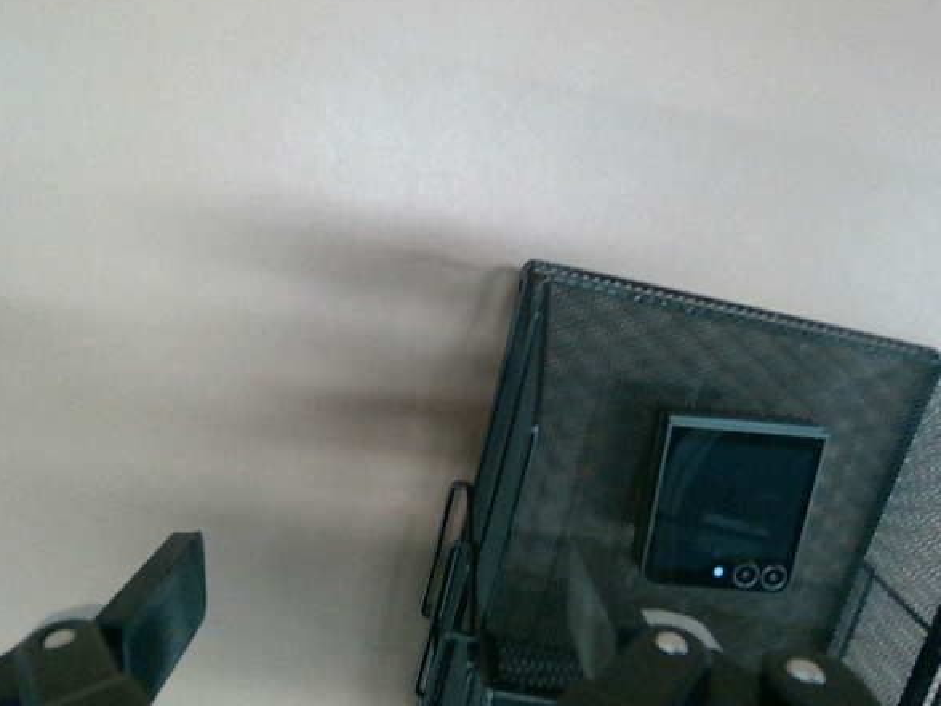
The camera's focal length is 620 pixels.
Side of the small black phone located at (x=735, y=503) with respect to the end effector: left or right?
Going by the photo, right.
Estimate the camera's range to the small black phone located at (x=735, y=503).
The depth is 278 mm.
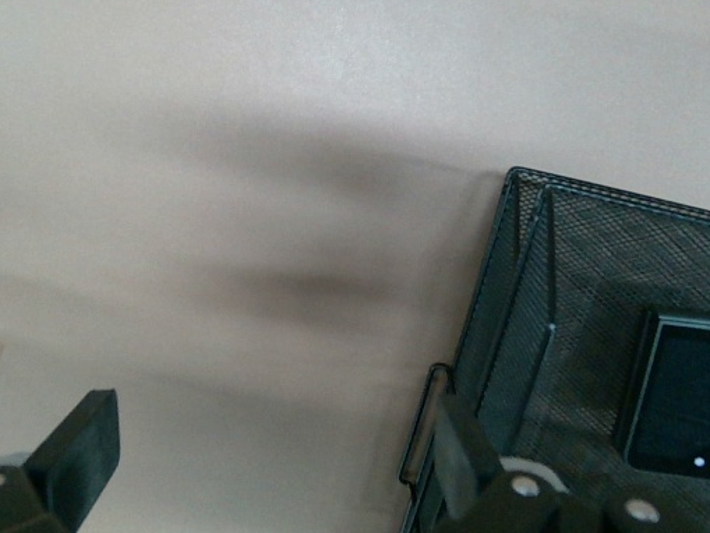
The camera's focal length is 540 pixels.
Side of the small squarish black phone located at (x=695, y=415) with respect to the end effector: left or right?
Going by the photo, right.
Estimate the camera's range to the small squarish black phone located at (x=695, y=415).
The depth is 261 mm.
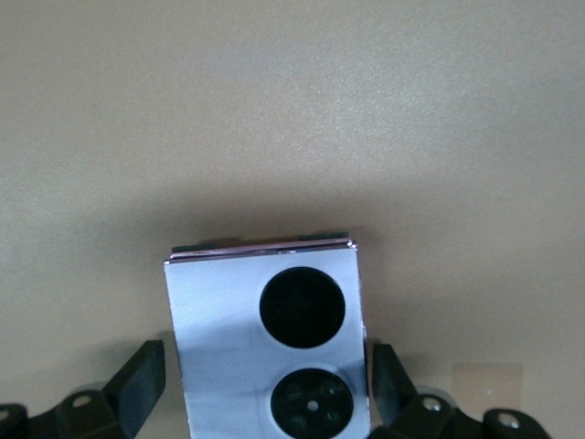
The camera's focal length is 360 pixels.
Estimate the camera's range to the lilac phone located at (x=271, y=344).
The depth is 136 mm.
